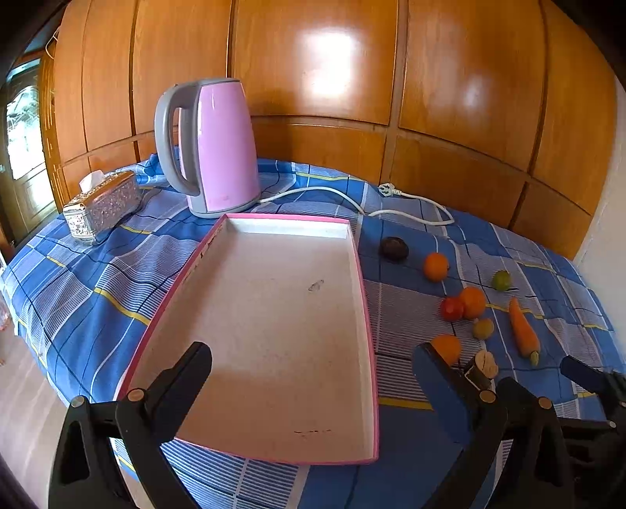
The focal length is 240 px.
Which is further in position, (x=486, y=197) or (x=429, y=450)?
(x=486, y=197)

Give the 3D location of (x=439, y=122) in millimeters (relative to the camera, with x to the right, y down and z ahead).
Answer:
(282, -327, 394)

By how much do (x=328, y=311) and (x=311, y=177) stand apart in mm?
380

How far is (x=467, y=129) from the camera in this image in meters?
0.38

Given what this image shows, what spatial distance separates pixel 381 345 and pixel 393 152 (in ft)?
1.46

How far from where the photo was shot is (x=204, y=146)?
1.011ft

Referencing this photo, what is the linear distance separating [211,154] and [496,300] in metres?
0.49

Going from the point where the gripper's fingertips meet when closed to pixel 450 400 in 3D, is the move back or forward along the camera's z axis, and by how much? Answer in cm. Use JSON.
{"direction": "back", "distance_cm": 6.5}

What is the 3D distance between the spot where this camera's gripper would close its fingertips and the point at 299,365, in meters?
0.08

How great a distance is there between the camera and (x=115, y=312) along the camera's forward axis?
8.31 inches

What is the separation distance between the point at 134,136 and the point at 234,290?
29.02 inches

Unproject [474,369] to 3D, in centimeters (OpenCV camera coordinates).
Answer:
(14.9, 8.8, 16.9)

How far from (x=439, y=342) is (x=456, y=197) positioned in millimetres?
454

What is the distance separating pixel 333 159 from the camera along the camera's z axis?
509 mm

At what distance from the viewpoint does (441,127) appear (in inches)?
15.77

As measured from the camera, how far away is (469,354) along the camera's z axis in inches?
8.14

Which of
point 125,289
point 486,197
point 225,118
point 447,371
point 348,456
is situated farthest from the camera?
point 486,197

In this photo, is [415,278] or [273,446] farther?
[415,278]

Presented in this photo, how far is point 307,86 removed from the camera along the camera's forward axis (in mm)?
412

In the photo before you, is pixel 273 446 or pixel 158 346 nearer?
pixel 273 446

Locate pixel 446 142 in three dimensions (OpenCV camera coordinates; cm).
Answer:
(30.6, -29.2, 41.9)

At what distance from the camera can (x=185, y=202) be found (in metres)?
0.45

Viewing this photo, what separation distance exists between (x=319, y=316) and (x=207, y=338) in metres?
0.11

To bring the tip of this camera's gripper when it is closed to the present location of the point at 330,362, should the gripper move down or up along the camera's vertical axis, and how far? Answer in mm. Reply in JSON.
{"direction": "down", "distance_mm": 43}

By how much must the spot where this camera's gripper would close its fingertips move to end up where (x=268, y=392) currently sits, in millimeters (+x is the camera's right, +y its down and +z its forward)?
(-33, 60, 40)

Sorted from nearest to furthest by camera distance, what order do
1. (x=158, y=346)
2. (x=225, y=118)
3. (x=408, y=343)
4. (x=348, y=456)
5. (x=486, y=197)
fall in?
(x=348, y=456)
(x=158, y=346)
(x=408, y=343)
(x=225, y=118)
(x=486, y=197)

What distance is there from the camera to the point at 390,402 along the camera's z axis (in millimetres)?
170
